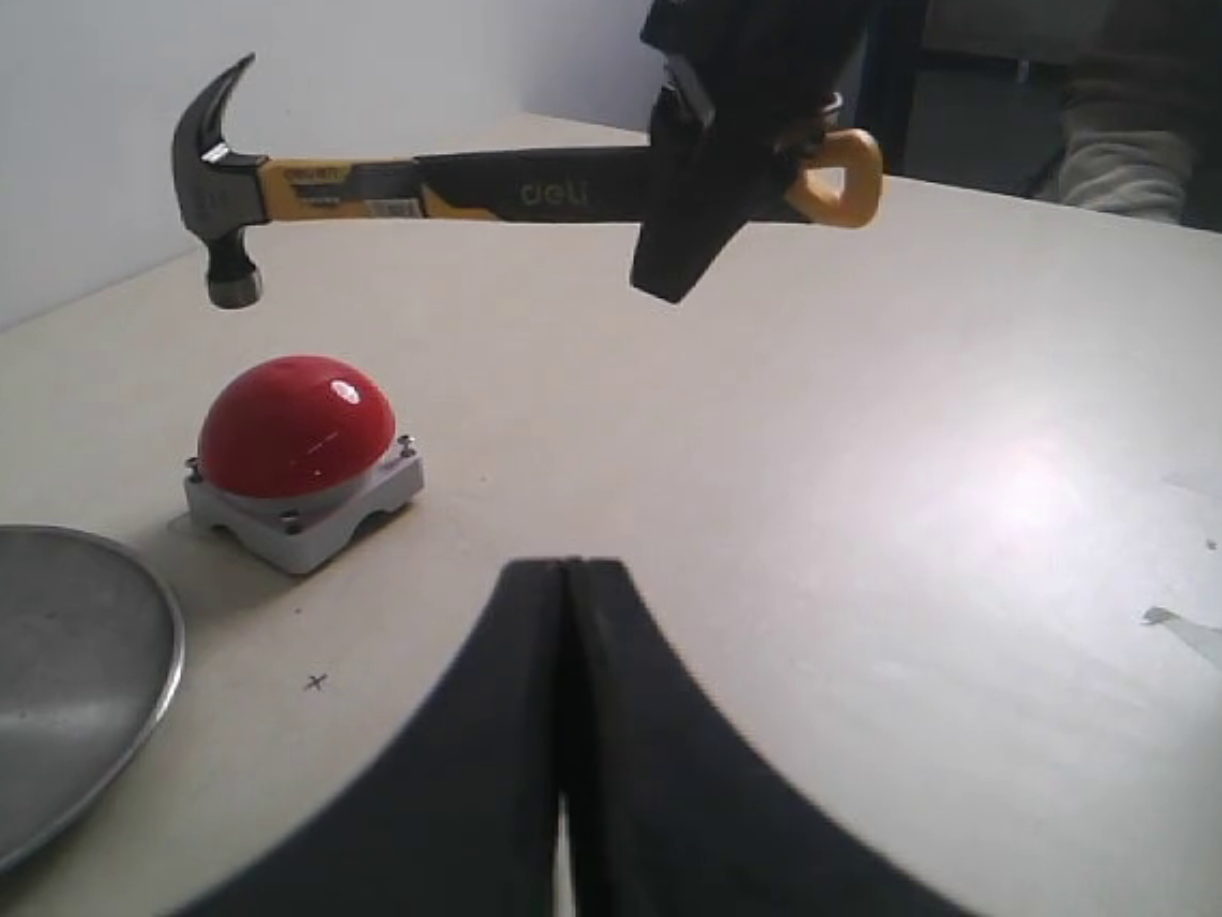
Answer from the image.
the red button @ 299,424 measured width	8.8 cm.
